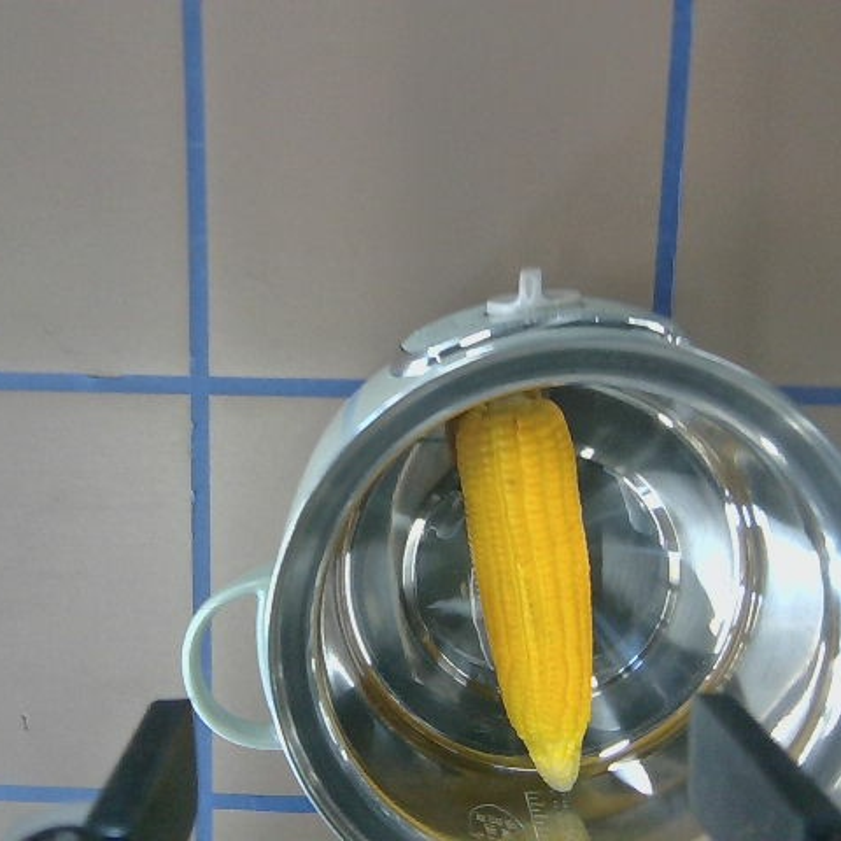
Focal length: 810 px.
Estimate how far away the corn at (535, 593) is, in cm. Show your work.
True size ≈ 4.5 cm
Edges: (483, 601), (589, 585)
Size in pixels = √((589 − 483)² + (601 − 585)²) = 107 px
Depth = focal length × true size / size in pixels = 810 × 4.5 / 107 = 34.1 cm
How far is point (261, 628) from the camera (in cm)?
30.4
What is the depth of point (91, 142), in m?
0.407
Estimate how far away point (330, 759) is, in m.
0.312
